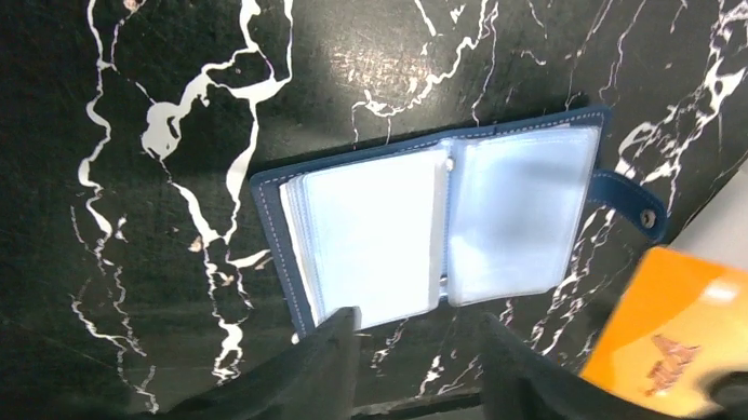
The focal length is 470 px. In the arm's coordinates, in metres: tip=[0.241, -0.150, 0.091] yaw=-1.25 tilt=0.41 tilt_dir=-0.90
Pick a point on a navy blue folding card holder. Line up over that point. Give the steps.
Navy blue folding card holder: at (415, 221)
Where the gripper would land: (357, 210)
Gap right in the picture ≈ 0.026 m
Gap up in the picture ≈ -0.013 m
Picture right, in the arm's axes = (cos(yaw), sin(yaw)) = (cos(-1.25), sin(-1.25)) = (0.315, -0.949)
Picture up, in the arm's axes = (-sin(yaw), cos(yaw)) = (0.949, 0.315)
Move = gap right × picture right + gap up × picture up = 0.026 × (0.315, -0.949) + (-0.013) × (0.949, 0.315) = (-0.004, -0.029) m
Target = tip + move = (0.241, -0.150) + (-0.004, -0.029) = (0.237, -0.179) m
Length of the move = √((-0.004)² + (-0.029)²) = 0.029 m
Lined up before the move (within 0.02 m)? 0.029 ≥ 0.02, so no
